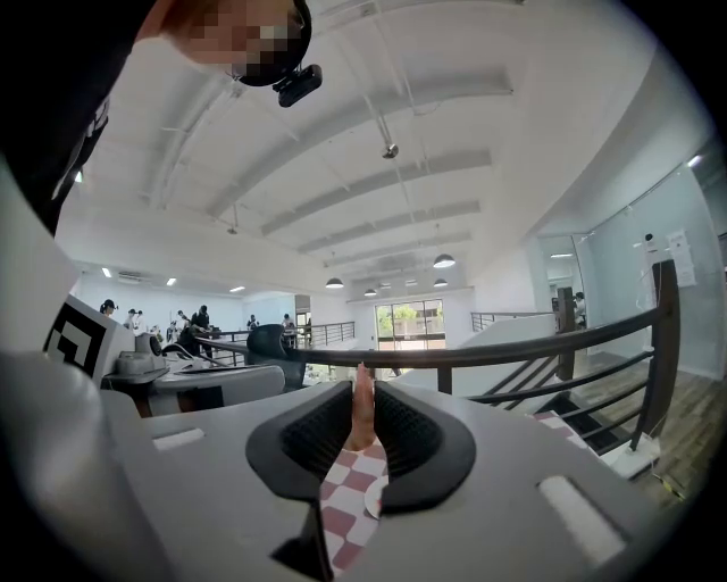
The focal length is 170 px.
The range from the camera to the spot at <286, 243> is 16 feet.
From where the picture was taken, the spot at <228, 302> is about 14 feet away.
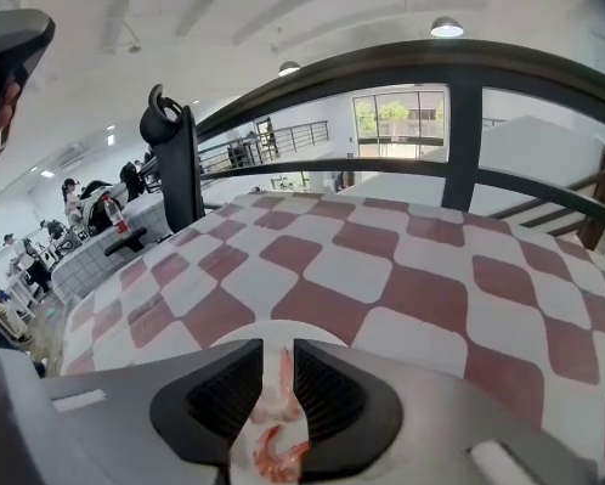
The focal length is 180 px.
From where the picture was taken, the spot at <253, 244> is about 1 foot away.
